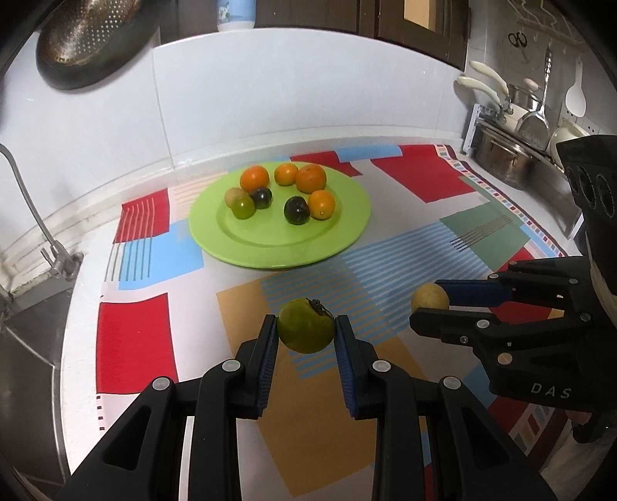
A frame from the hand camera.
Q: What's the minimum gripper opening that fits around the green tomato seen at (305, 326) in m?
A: 0.028 meters
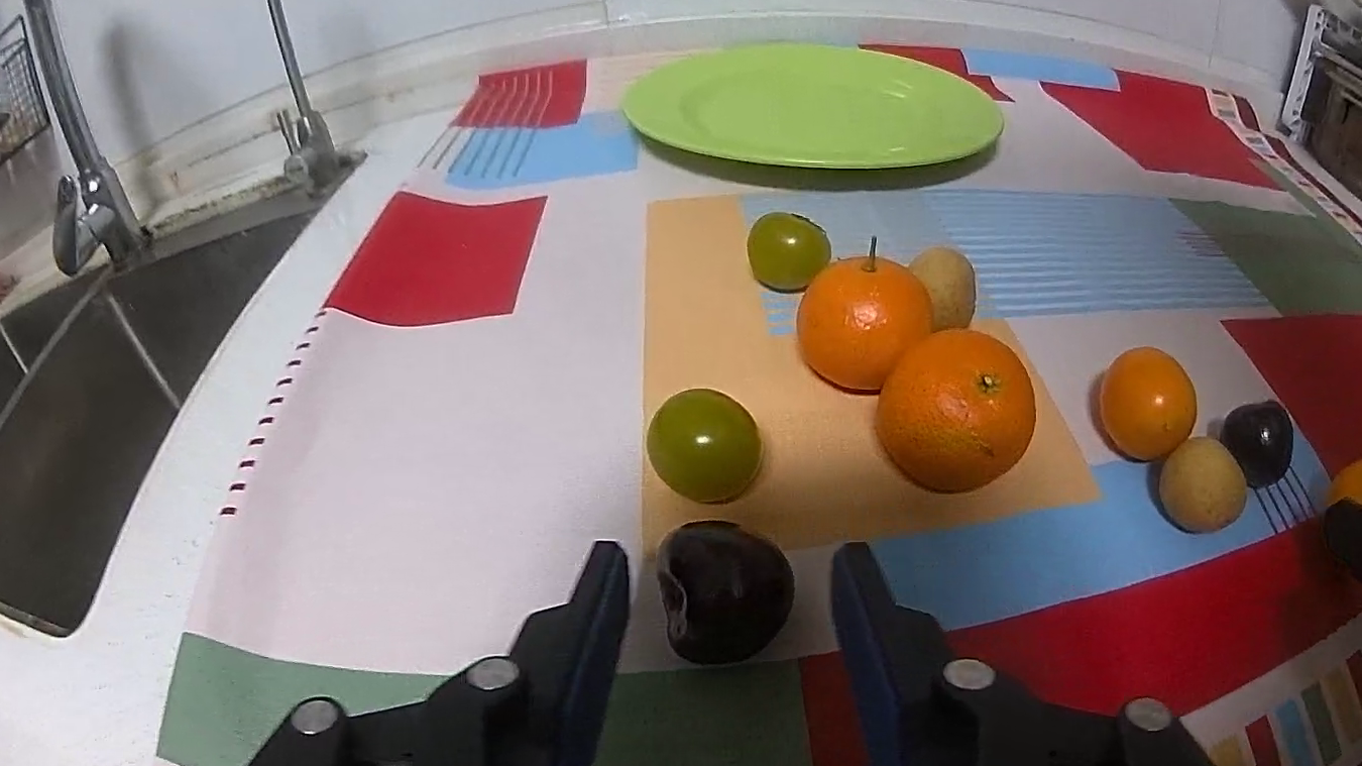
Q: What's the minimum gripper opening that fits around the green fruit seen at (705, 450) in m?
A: 0.028 meters
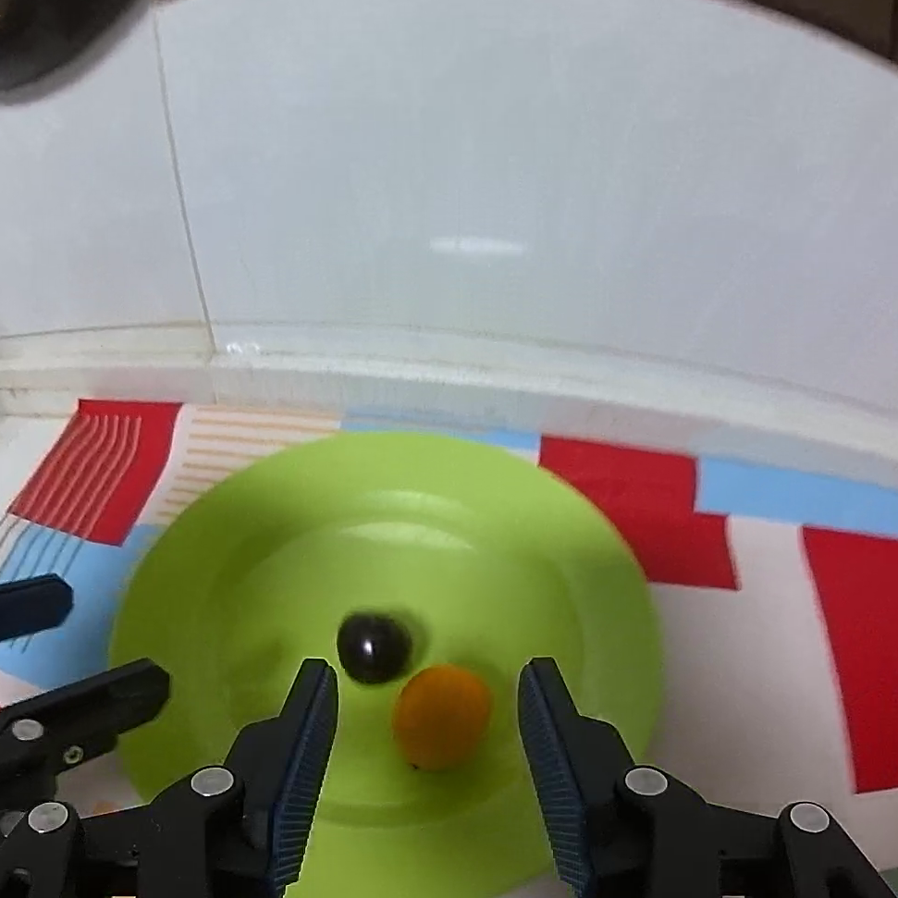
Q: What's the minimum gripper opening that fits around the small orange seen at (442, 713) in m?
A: 0.031 meters
